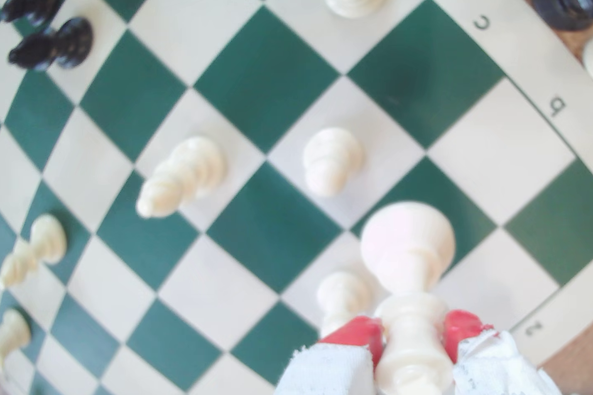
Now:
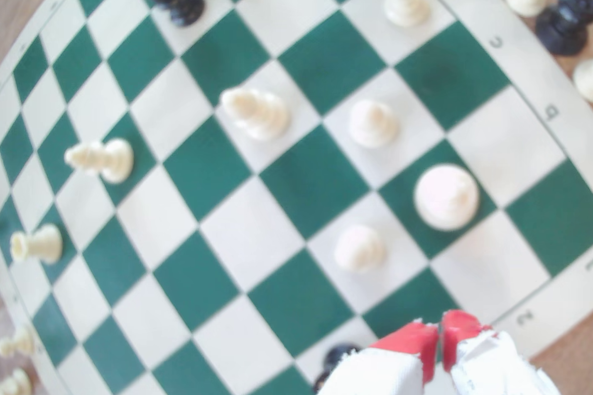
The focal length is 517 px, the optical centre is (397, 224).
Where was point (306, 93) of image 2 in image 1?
[239, 126]
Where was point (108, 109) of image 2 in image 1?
[21, 181]
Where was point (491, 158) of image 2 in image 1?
[486, 172]
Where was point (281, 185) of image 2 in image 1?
[234, 240]
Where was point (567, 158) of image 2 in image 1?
[576, 157]
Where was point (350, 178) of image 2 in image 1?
[315, 221]
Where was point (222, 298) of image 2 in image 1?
[205, 359]
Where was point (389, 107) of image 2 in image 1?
[349, 131]
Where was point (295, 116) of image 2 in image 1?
[232, 158]
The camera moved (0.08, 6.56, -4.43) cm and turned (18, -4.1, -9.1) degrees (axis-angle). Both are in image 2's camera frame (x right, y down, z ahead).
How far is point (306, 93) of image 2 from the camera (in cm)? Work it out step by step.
Same point in image 1: (239, 126)
Lens distortion: too large to triangulate
Depth by eye: about 20.2 cm
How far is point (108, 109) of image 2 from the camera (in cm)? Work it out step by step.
Same point in image 1: (21, 181)
Lens distortion: too large to triangulate
Depth by eye: about 20.7 cm
